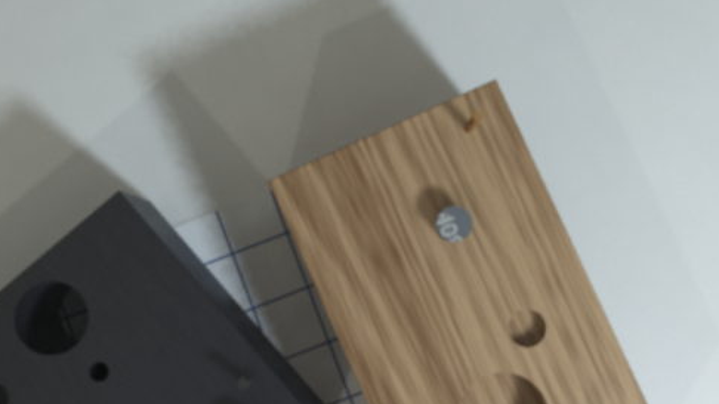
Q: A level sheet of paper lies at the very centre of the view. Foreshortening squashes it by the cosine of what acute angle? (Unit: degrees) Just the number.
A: 5
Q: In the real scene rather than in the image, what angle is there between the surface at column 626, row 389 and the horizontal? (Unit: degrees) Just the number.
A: 0
